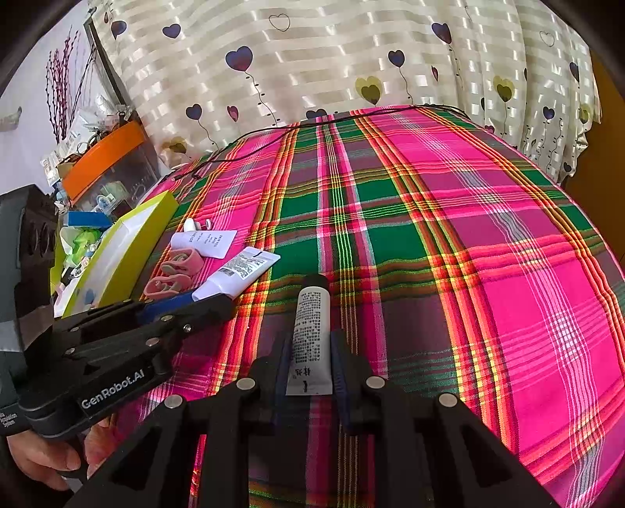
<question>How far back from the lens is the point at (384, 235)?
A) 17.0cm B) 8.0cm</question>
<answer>A) 17.0cm</answer>
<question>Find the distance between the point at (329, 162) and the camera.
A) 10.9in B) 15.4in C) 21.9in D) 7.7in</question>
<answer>A) 10.9in</answer>
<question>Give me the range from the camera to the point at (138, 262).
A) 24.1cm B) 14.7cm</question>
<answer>A) 24.1cm</answer>
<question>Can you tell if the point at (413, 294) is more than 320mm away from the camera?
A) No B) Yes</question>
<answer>A) No</answer>
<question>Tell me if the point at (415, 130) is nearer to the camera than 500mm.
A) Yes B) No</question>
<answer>A) Yes</answer>
